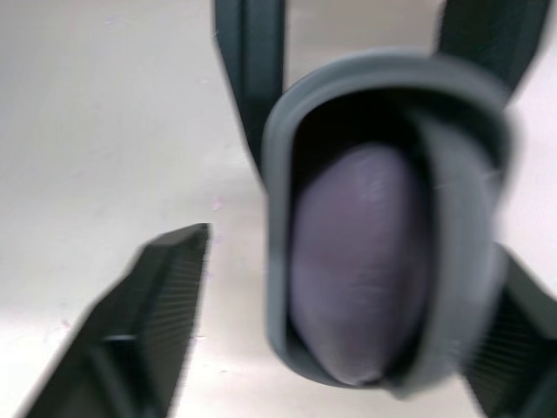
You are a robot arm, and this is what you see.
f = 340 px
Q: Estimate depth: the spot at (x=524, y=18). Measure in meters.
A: 0.07 m.
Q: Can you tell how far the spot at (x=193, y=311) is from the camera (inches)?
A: 3 in.
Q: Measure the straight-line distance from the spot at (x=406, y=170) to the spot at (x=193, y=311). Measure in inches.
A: 2 in.
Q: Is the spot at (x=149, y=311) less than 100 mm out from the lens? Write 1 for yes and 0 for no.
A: 1
